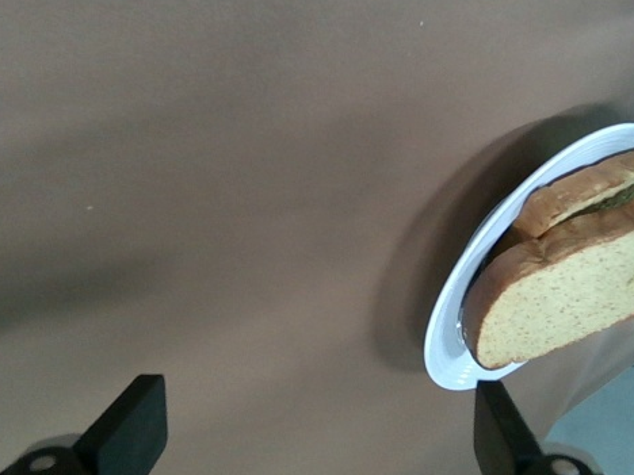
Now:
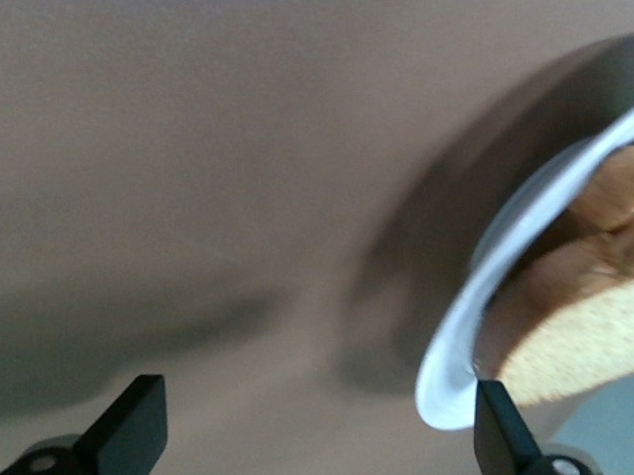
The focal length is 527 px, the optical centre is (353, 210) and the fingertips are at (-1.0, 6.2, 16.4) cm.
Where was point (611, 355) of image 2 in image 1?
[554, 324]
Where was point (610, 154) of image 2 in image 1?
[532, 191]
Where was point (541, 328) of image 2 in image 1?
[500, 298]
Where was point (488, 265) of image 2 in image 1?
[464, 262]
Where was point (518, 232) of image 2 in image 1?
[481, 239]
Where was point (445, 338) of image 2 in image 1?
[441, 313]
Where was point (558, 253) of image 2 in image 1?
[507, 252]
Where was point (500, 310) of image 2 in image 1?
[474, 289]
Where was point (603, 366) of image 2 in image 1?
[550, 333]
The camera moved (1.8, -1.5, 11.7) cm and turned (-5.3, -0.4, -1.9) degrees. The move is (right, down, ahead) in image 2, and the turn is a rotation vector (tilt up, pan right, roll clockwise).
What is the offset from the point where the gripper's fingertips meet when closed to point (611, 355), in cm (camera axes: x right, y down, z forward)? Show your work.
Match in image 1: (554, 324)
Lens distortion: small
Without the rotation = (554, 324) rotated by (5.3, 0.4, 1.9) degrees = (552, 281)
Parallax in y = 281 - 355 = -74 px
Pixels from centre = 281 - 210 = 71 px
Depth = (focal length · move down - pixels from centre · move ahead) / parallax = (527 · (-1.5) - 71 · 11.7) / (-74) = (-790.5 - 830.7) / (-74) = -1621.2 / (-74) = 21.9 cm
Right of the camera = (x - centre x) · depth / focal length = (611 - 353) · 21.9 / 527 = 10.7 cm
Down from the camera = (y - centre y) · depth / focal length = (355 - 210) · 21.9 / 527 = 6.0 cm
Offset = (right, down, depth) - fingertips = (10.7, 6.0, 21.9) - (-1.0, 6.2, 16.4) = (11.7, -0.2, 5.5) cm
Would closing now pinch that exact spot? no
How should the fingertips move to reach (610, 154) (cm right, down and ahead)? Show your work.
Match in image 1: (532, 191)
Lens distortion: small
Without the rotation = (532, 191) rotated by (5.3, 0.4, 1.9) degrees = (539, 148)
Parallax in x = 539 - 610 = -71 px
Pixels from centre = 539 - 353 = 186 px
Depth = (focal length · move right - pixels from centre · move ahead) / parallax = (527 · 1.8 - 186 · 11.7) / (-71) = (948.6 - 2176.2) / (-71) = -1227.6 / (-71) = 17.3 cm
Right of the camera = (x - centre x) · depth / focal length = (610 - 353) · 17.3 / 527 = 8.4 cm
Down from the camera = (y - centre y) · depth / focal length = (154 - 210) · 17.3 / 527 = -1.8 cm
Offset = (right, down, depth) - fingertips = (8.4, -1.8, 17.3) - (-1.0, 6.2, 16.4) = (9.4, -8.0, 0.9) cm
Would closing now pinch that exact spot? no
